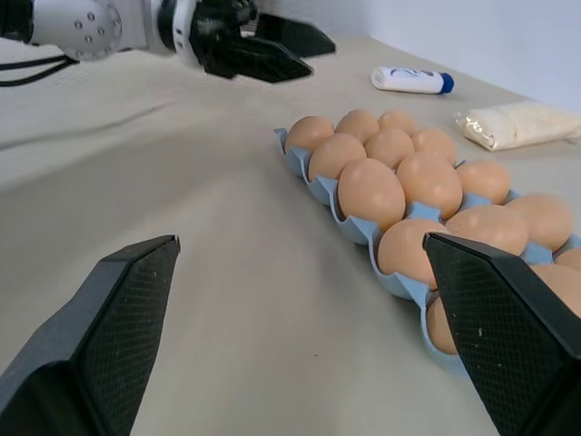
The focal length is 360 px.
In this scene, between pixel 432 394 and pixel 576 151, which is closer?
pixel 432 394

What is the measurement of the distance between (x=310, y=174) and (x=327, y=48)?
119 mm

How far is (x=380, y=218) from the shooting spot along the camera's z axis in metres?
0.225

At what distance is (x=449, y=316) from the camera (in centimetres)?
9.0

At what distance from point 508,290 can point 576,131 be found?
544 millimetres

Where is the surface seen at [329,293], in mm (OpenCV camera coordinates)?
(26, 46, 212)

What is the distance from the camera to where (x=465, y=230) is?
0.702 feet

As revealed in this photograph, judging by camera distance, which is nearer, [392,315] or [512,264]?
[512,264]

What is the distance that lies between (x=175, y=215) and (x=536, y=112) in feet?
1.538

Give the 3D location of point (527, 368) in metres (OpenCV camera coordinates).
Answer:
(0.043, 0.027, 0.063)

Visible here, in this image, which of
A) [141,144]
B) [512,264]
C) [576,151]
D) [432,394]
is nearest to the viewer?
[512,264]

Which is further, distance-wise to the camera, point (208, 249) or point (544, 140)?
point (544, 140)

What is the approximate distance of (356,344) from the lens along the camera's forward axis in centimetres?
18.5

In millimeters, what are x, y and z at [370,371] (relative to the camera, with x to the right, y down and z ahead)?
(42, 76, 174)

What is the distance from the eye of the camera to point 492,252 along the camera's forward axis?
80 millimetres

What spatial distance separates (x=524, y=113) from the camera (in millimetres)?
447

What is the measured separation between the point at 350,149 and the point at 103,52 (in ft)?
0.681

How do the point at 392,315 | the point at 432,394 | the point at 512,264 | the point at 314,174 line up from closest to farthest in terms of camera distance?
the point at 512,264
the point at 432,394
the point at 392,315
the point at 314,174

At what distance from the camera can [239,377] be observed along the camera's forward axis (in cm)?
16.4

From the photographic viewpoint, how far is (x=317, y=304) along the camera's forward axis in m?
0.204

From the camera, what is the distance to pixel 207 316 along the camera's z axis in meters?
0.189

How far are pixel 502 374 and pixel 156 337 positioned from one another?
2.94 inches
